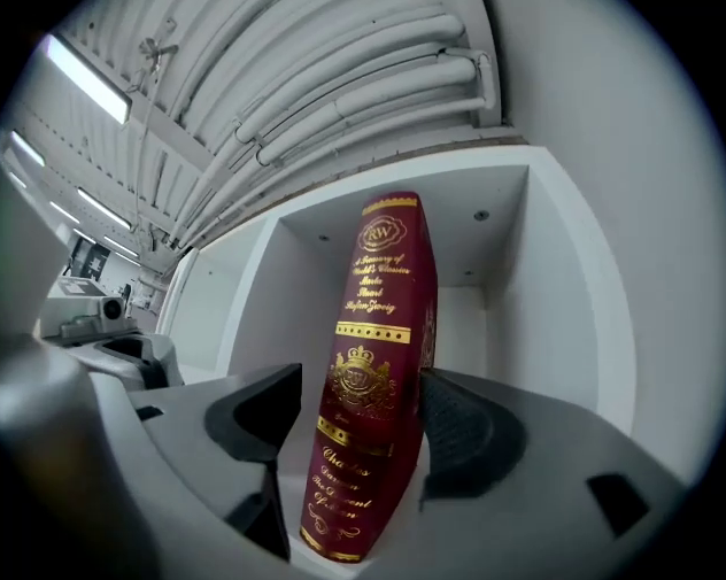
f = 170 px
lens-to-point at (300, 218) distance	194 mm
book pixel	(368, 400)
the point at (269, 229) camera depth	194 mm
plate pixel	No plate visible
